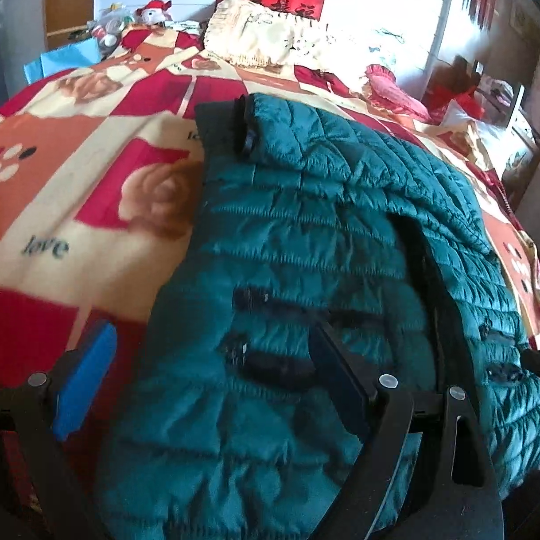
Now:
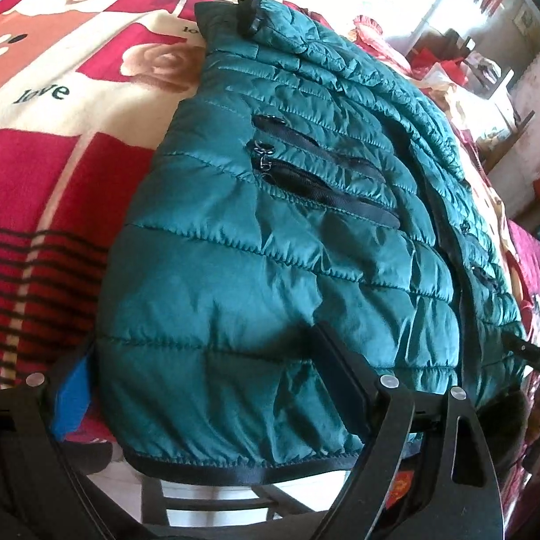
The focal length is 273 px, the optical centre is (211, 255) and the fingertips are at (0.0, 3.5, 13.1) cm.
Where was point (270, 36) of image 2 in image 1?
[264, 156]
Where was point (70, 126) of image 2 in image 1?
[69, 295]
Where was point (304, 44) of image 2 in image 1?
[302, 158]
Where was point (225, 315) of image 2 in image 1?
[179, 506]
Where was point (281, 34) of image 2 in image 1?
[277, 152]
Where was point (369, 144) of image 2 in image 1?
[374, 278]
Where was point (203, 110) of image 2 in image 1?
[179, 302]
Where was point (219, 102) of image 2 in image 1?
[198, 283]
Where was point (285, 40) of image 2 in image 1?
[281, 159]
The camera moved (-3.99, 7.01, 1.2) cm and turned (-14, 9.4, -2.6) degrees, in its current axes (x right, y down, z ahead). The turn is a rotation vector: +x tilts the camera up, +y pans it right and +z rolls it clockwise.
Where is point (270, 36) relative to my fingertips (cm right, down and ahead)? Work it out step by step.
In image 1: (264, 156)
Lens distortion: too large to triangulate
Estimated depth: about 19.8 cm
Right of the camera: about 5.7 cm
Down from the camera: about -21.3 cm
From the fingertips = (right, down, depth) - fingertips = (5.7, -21.3, 19.8) - (0.0, 3.5, 13.1) = (5.7, -24.8, 6.7) cm
Would closing now pinch that exact spot? no
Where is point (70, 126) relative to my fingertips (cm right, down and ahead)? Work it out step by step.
In image 1: (69, 295)
Lens distortion: too large to triangulate
Estimated depth: about 15.5 cm
Right of the camera: about -9.8 cm
Down from the camera: about -8.9 cm
From the fingertips = (right, down, depth) - fingertips = (-9.8, -8.9, 15.5) - (0.0, 3.5, 13.1) = (-9.8, -12.4, 2.4) cm
Would closing now pinch that exact spot? no
